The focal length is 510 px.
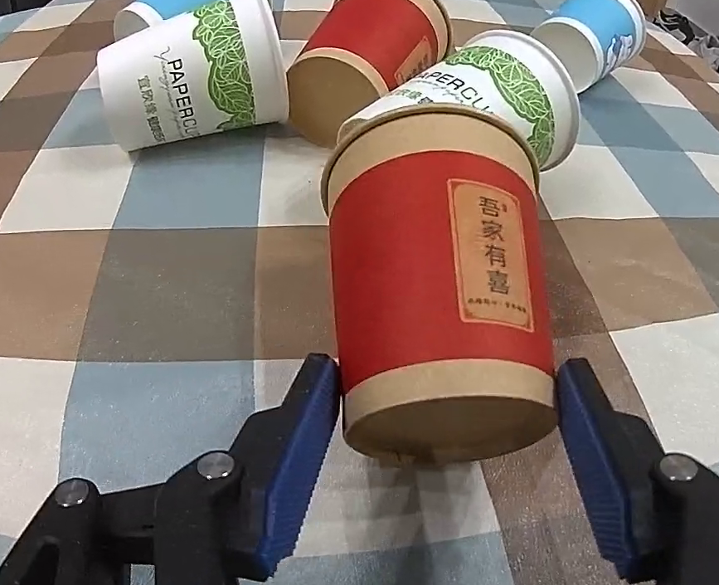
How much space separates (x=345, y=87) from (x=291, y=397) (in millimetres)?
166

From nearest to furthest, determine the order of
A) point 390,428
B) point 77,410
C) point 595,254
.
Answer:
point 390,428
point 77,410
point 595,254

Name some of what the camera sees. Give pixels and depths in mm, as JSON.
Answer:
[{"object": "red paper cup", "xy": [439, 279], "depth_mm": 112}, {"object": "blue cup", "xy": [597, 34], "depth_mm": 300}, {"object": "white-green cup", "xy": [187, 80], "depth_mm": 213}, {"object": "checked tablecloth", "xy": [46, 295], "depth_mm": 186}]

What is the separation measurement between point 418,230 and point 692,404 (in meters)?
0.141

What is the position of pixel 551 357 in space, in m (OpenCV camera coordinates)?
(0.045, 0.016, 0.115)

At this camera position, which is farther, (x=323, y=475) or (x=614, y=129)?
(x=614, y=129)

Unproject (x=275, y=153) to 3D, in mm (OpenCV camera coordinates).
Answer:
(-44, -70, 254)

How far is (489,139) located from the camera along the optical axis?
0.129 metres

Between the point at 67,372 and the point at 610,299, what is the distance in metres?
0.222

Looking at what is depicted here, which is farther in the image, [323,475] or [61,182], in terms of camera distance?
[61,182]

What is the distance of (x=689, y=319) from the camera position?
0.651 feet

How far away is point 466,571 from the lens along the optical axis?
13.2 centimetres

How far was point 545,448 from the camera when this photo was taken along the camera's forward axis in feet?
0.524

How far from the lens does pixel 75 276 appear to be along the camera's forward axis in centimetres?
19.4

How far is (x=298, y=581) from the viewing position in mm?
129

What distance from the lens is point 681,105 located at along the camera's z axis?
0.346 m

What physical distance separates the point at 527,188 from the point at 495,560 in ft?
0.359

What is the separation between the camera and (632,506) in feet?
0.227
